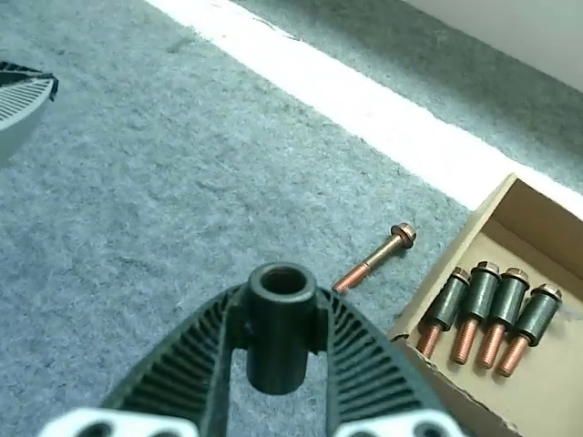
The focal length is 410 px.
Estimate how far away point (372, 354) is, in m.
0.094
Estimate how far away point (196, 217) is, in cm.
29.9
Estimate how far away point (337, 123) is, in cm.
36.1
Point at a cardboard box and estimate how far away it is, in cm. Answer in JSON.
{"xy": [536, 208], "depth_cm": 29.9}
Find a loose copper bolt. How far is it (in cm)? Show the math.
Pixel: (373, 259)
Opposite edges: (350, 288), (412, 226)
Span in pixels = sqrt((412 - 350)**2 + (288 - 226)**2) = 88 px
Actual span ~ 6.5 cm
Depth = focal length * actual span / span in pixels = 410 * 6.5 / 88 = 30.3 cm
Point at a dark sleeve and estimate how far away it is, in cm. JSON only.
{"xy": [276, 324], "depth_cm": 11.0}
